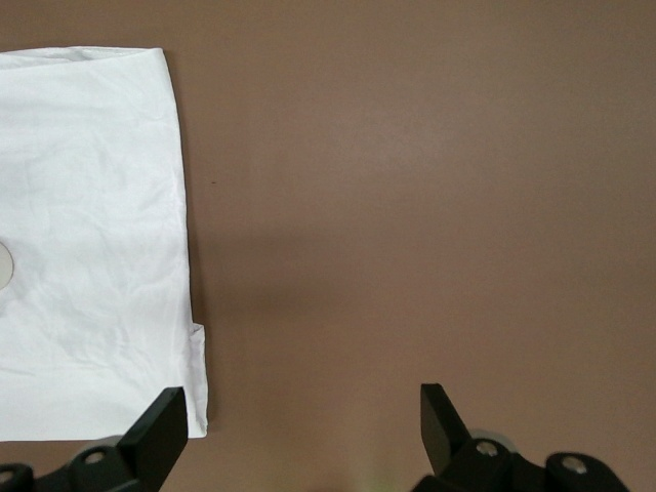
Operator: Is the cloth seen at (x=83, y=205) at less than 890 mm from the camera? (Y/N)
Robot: Y
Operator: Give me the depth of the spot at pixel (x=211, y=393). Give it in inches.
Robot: 25.5 in
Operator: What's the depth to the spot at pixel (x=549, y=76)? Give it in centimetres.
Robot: 56.4 cm
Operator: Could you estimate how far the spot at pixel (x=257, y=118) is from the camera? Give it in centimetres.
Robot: 57.7 cm
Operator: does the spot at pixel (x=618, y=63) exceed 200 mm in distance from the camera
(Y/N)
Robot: Y
